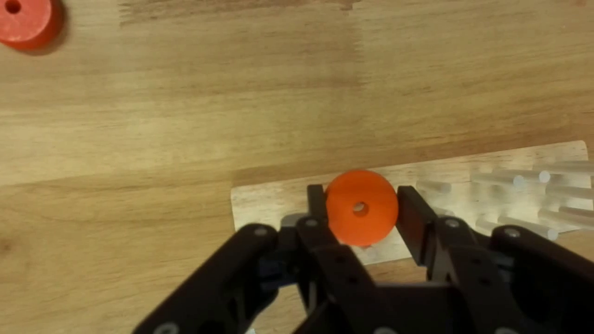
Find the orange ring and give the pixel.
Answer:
(376, 207)

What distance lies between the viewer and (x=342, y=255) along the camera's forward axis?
9.9 centimetres

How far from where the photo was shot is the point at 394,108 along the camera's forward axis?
8.00 inches

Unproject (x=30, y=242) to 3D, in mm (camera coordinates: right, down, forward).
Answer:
(-142, 39, 180)

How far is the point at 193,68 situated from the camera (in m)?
0.19

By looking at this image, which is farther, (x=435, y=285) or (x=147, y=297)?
(x=147, y=297)

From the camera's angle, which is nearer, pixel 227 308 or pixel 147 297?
pixel 227 308

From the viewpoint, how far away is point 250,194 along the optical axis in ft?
0.60

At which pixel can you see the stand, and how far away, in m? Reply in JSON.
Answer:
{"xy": [266, 204], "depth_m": 0.183}

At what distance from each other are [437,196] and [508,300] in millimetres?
118

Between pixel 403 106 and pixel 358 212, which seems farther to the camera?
pixel 403 106

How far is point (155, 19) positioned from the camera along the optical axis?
7.34 inches

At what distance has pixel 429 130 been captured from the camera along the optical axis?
20.6cm

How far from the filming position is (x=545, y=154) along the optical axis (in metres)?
0.20

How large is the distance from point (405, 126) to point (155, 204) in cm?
15.1

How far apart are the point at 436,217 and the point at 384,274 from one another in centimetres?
8.2

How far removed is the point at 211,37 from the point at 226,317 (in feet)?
0.51

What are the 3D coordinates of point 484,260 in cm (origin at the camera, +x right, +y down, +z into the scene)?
(5.3, 2.6, 9.8)

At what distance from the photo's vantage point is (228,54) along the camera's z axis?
191 mm
